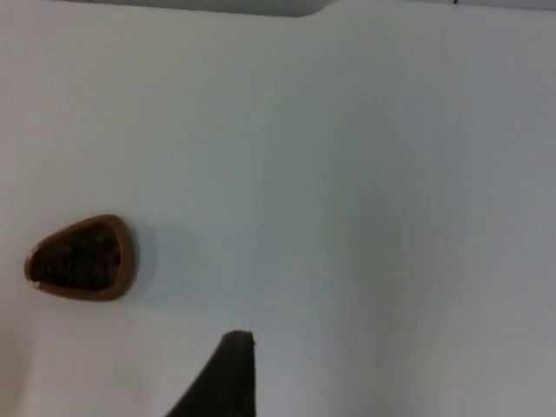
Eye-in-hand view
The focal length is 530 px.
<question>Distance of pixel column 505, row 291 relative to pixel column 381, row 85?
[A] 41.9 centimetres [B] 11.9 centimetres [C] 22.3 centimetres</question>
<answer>C</answer>
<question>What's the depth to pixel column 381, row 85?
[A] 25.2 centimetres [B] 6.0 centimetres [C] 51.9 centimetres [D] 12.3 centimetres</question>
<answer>C</answer>
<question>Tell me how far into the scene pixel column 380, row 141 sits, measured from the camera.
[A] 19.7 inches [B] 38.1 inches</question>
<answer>A</answer>
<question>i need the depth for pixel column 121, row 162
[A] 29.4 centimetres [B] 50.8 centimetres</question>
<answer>B</answer>
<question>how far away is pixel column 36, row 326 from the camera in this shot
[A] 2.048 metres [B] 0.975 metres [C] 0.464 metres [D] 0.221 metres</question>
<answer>C</answer>
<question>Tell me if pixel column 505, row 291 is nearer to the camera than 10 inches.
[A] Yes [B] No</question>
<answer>B</answer>
